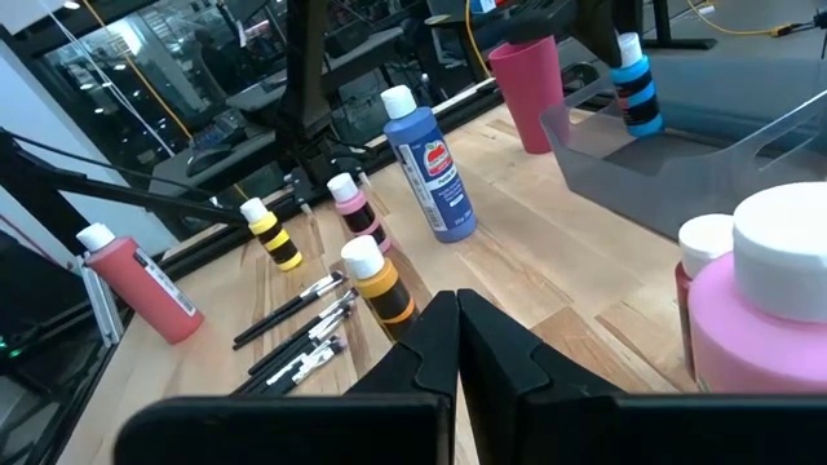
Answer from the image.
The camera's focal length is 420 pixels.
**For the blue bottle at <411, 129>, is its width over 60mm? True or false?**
False

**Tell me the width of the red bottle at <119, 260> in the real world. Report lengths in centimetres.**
5.0cm

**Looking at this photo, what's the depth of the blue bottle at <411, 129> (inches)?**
15.1in

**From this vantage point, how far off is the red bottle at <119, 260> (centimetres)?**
45.7cm

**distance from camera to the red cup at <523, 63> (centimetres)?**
46.7cm

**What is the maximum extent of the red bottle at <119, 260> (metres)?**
0.161m

